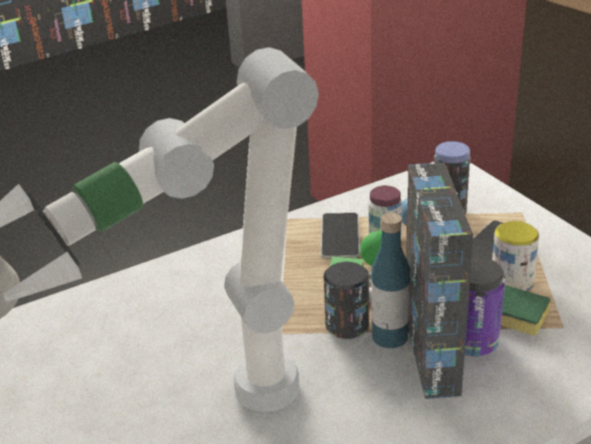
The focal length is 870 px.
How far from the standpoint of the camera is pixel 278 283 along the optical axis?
1.216 m

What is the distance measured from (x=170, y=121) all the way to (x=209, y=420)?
453 millimetres

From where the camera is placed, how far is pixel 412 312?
1.384 meters

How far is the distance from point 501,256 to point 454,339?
11.14 inches

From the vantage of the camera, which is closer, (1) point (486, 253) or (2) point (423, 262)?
(2) point (423, 262)

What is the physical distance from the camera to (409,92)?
2586mm

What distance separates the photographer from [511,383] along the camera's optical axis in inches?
52.39

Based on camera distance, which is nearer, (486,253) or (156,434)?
(156,434)

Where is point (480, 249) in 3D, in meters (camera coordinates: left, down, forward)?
(-0.344, 0.051, 1.617)

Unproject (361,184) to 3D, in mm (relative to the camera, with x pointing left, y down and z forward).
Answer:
(-206, -117, 2737)

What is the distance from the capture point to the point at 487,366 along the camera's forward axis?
1.364 metres

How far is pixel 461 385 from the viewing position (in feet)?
4.263

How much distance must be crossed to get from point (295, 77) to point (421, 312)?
427 mm

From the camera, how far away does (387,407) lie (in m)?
1.302

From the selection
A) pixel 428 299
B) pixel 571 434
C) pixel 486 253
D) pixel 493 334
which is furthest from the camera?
pixel 486 253

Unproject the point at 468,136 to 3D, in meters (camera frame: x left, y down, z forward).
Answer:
(-0.555, -0.275, 2.796)

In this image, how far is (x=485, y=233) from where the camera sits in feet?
5.454

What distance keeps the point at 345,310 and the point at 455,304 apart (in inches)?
9.22

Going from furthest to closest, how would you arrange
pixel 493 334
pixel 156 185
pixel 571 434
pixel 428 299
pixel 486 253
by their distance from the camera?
pixel 486 253 > pixel 493 334 > pixel 428 299 > pixel 156 185 > pixel 571 434

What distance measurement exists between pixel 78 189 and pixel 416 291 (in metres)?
0.532

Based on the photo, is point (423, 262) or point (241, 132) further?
point (423, 262)

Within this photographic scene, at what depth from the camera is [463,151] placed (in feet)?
5.443

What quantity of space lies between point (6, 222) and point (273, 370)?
0.440m
